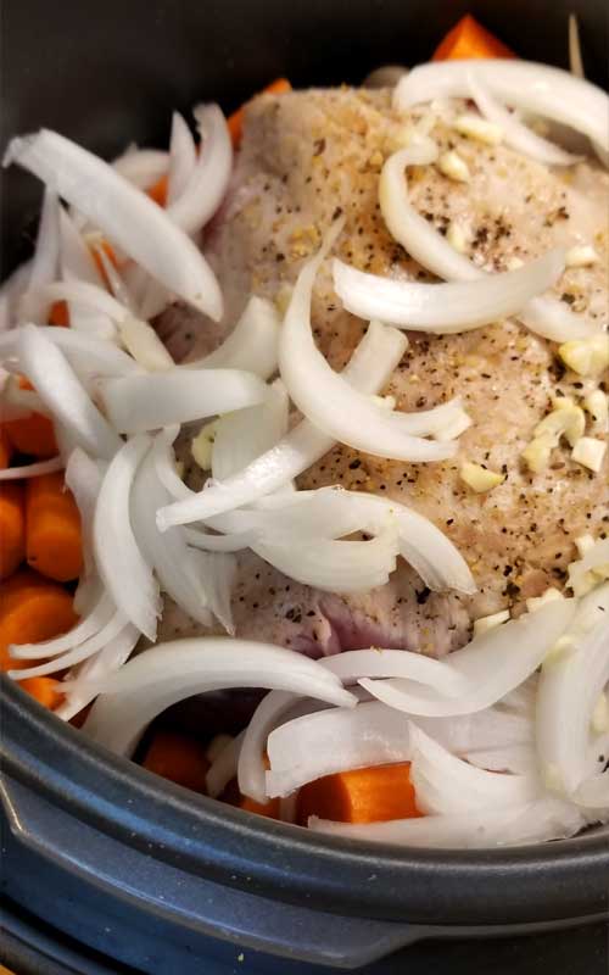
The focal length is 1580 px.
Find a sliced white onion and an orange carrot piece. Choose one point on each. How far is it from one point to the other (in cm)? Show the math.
Sliced white onion: pixel (469, 828), depth: about 40.2 cm
Orange carrot piece: pixel (359, 796), depth: about 41.3 cm
Difference in the image plane: about 2.8 cm
Depth difference = 41.3 - 40.2 = 1.1 cm
Straight-line distance = sqrt(difference in the image plane^2 + depth difference^2) = sqrt(2.8^2 + 1.1^2) = 3.0 cm
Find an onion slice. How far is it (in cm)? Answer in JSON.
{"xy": [197, 677], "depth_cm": 41.2}
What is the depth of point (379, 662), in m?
0.421
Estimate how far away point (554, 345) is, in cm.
45.3
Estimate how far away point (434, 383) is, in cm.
44.7
